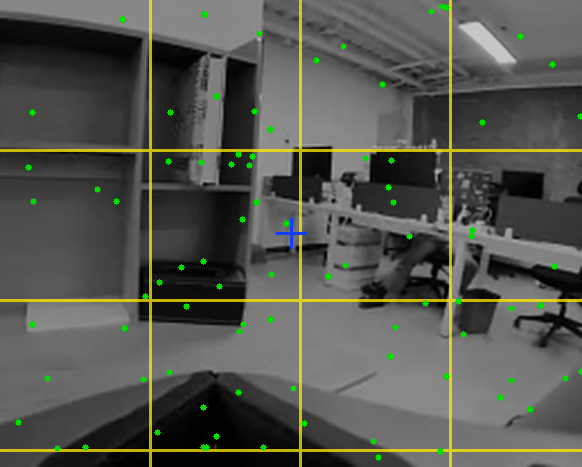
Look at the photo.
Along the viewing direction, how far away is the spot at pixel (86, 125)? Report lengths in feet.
1.9 ft or so.
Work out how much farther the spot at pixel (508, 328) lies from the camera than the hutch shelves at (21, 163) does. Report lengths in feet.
Approximately 8.0 ft.
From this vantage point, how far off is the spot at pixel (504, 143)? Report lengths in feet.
Its depth is about 15.5 ft.
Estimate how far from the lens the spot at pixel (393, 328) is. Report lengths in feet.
Close to 9.2 ft.
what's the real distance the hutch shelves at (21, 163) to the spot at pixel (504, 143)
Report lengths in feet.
18.7 ft or so.
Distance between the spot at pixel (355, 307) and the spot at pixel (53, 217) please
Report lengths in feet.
About 9.5 ft.
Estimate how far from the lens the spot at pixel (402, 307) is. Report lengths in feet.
Estimated at 10.7 ft.
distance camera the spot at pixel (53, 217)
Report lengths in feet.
Approximately 1.9 ft.
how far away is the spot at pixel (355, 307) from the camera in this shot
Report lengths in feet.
It's roughly 10.4 ft from the lens.
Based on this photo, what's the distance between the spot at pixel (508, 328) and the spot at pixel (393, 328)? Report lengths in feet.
Somewhere around 3.7 ft.
